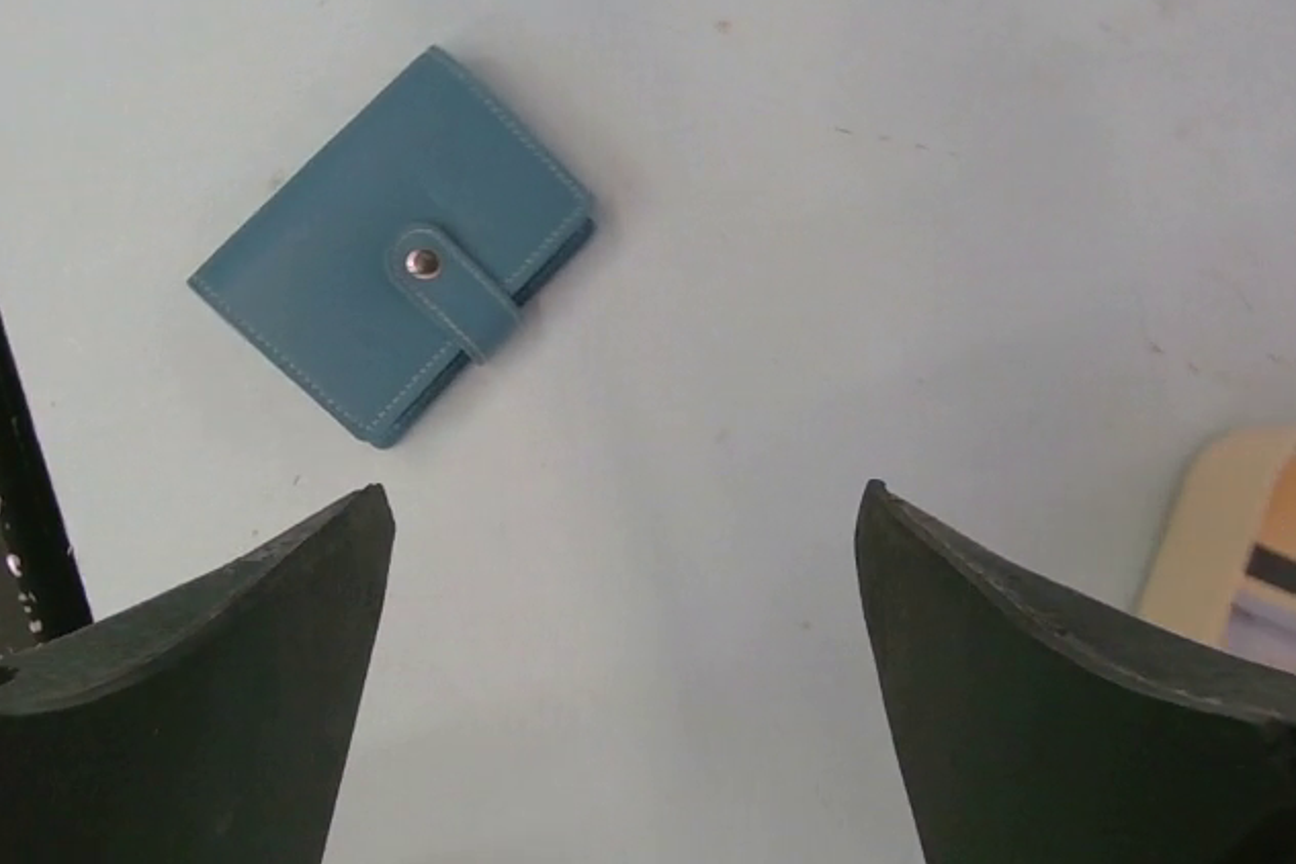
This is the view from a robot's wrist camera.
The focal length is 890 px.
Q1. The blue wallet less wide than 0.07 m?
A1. No

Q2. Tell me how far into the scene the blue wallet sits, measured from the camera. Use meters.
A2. 0.263 m

